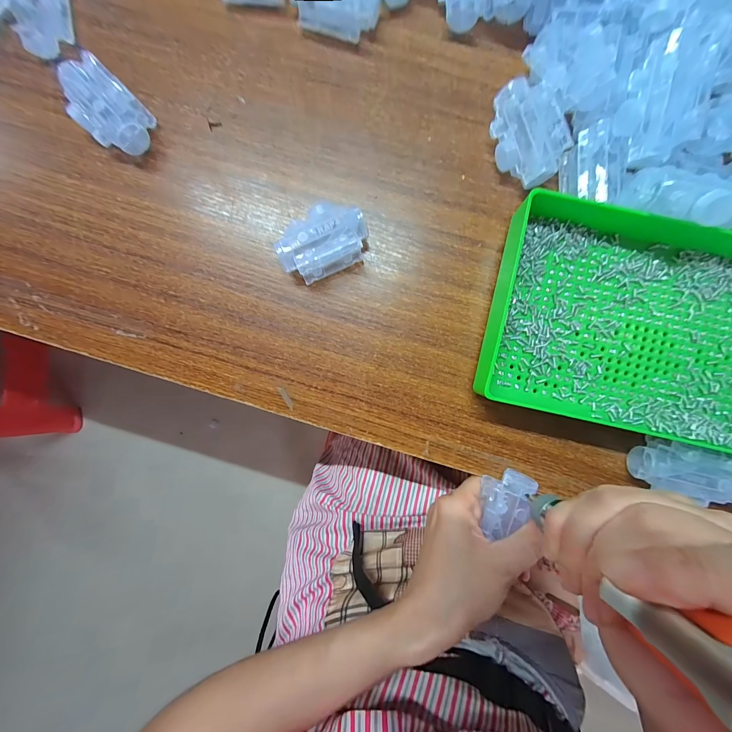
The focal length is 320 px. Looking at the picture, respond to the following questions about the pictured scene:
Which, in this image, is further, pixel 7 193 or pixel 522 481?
pixel 7 193

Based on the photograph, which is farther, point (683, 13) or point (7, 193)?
point (7, 193)

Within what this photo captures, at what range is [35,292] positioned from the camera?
260 mm

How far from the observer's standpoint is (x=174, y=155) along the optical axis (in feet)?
0.850

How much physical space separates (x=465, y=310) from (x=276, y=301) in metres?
0.154

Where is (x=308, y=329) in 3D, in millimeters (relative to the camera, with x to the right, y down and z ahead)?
(-47, -30, 258)

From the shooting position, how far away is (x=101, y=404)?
3.079 ft

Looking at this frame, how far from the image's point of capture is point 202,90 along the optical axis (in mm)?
258

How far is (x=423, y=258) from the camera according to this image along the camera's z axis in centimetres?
25.7

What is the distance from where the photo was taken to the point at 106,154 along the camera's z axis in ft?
0.847

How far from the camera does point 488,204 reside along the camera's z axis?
25.7 centimetres

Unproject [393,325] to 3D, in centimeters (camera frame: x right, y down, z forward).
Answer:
(2.2, -3.3, 25.8)

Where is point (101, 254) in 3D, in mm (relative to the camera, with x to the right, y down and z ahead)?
(-217, -92, 260)

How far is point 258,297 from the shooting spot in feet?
0.853

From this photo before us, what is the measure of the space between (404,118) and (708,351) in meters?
0.296

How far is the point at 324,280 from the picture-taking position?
26.0 cm

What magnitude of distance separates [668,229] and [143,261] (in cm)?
40.0

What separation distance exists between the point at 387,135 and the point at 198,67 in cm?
16.5

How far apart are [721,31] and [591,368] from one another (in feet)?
0.756

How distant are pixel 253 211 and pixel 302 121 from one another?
0.085 metres
